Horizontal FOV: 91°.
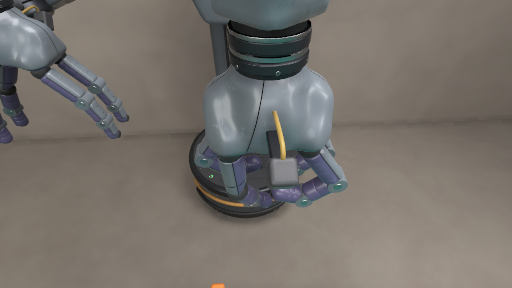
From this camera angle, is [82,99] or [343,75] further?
[343,75]

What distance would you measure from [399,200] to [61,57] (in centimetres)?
153.5

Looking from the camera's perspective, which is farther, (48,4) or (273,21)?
(48,4)

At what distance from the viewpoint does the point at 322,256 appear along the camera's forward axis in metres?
1.166

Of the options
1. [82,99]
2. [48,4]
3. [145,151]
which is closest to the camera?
[82,99]

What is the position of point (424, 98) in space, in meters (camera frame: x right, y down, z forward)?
(1.147, -0.310, 1.723)

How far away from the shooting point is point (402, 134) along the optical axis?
1780 mm

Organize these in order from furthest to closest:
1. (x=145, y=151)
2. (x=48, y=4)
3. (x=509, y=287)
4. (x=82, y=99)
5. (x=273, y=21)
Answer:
(x=145, y=151) → (x=509, y=287) → (x=48, y=4) → (x=82, y=99) → (x=273, y=21)

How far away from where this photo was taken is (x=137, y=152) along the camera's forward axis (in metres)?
1.678

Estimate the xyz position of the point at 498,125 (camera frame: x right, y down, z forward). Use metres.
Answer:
(1.762, -0.134, 1.840)

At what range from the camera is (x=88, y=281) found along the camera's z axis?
1.099 metres

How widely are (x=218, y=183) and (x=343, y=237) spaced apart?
66.2cm

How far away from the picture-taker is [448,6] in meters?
1.328

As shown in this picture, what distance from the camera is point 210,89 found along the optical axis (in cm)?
20.2

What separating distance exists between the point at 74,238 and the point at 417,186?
6.042 ft

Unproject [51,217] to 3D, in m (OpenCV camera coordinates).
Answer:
(-1.075, 0.386, 1.330)

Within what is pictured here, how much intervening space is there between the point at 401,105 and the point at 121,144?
76.74 inches

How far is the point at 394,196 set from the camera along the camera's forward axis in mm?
1402

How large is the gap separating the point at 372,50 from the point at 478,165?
974 millimetres

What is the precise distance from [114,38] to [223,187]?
99.5 cm

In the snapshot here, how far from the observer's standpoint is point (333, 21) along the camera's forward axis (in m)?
1.350

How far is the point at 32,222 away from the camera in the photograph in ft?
4.298
